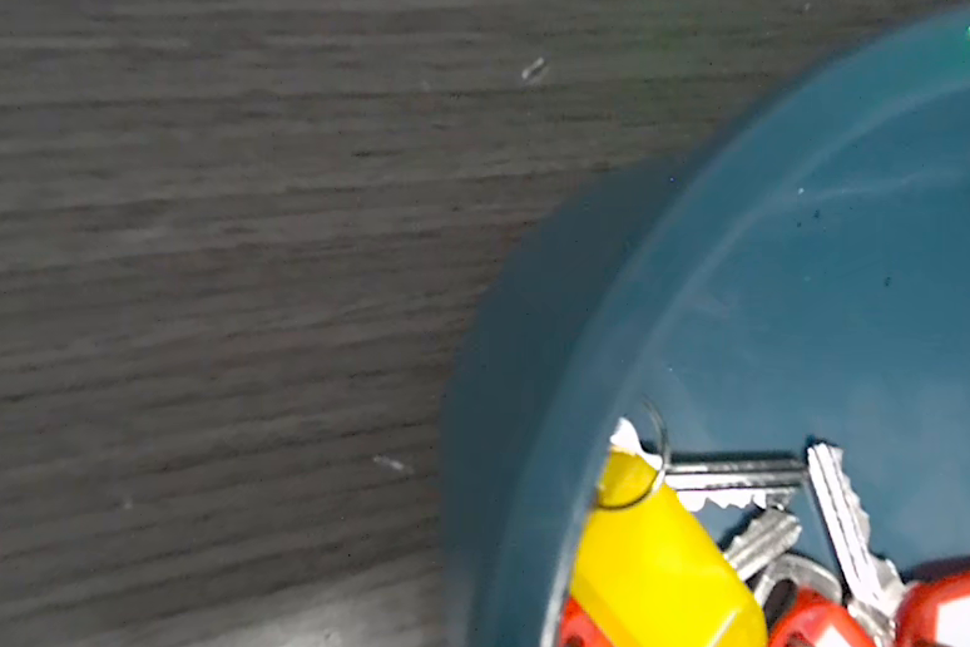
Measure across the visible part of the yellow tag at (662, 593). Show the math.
Physical size: about 1.9 cm
Edge pixels: (609, 639), (717, 547)
Size in pixels = sqrt((717 - 609)^2 + (639 - 547)^2) = 142 px
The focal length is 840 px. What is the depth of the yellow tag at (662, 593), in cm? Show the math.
Depth = focal length * physical size / size in pixels = 840 * 1.9 / 142 = 11.2 cm
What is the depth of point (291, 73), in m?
0.107
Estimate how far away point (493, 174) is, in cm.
11.9
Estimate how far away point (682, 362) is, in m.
0.125
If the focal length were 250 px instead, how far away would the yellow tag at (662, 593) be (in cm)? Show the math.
Depth = focal length * physical size / size in pixels = 250 * 1.9 / 142 = 3.3 cm
